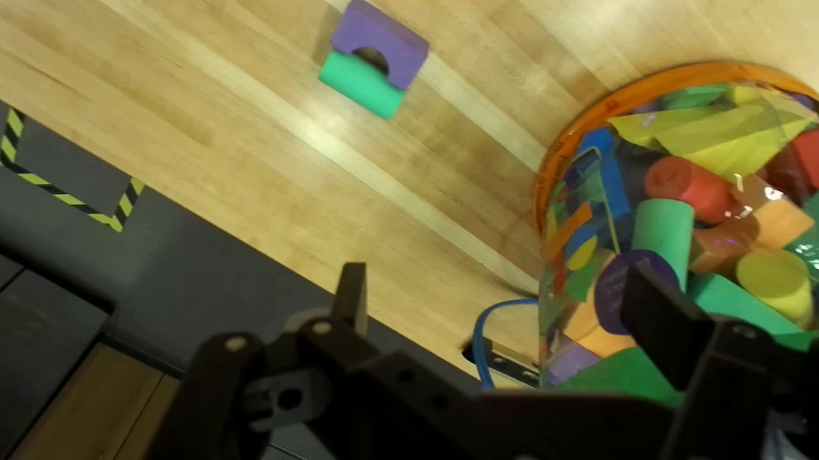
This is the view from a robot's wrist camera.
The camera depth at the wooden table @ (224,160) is 515 mm.
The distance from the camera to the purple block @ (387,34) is 388 mm.
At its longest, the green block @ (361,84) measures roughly 73 mm.
